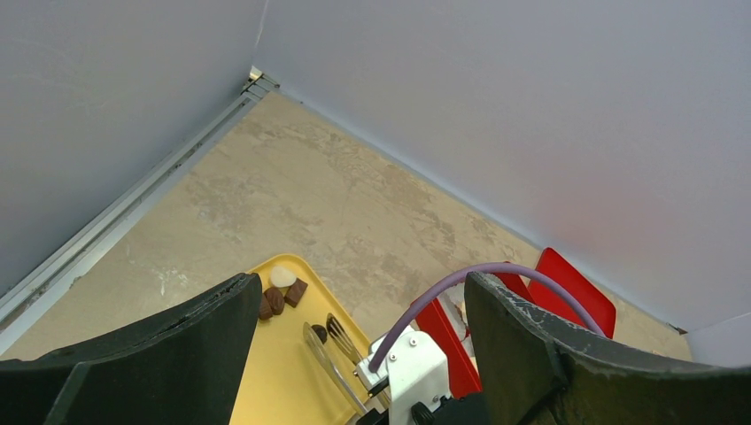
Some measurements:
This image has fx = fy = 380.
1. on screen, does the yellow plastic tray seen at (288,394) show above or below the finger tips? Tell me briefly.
The yellow plastic tray seen at (288,394) appears below the finger tips in the 2D image.
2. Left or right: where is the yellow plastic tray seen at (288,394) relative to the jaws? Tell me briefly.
Going by the photo, left.
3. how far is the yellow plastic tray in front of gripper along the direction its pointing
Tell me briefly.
Around 0.062 m forward.
